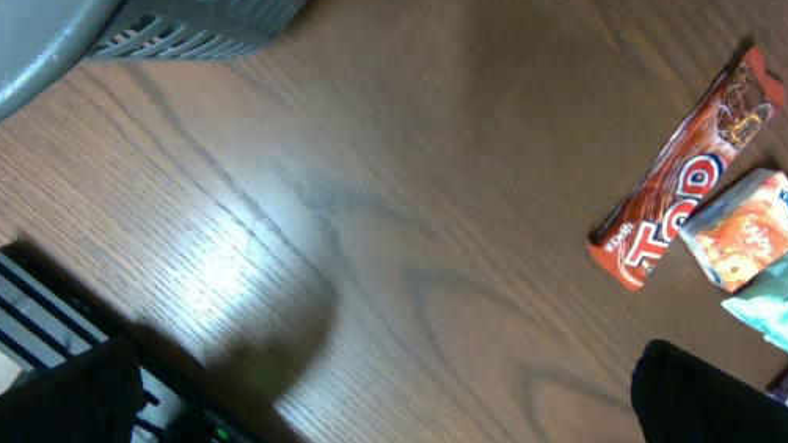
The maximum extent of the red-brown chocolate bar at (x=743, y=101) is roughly 17.1 centimeters.
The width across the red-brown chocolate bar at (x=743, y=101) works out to 4.0 centimeters.
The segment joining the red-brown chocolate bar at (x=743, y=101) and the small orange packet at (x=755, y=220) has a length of 8.0 centimeters.
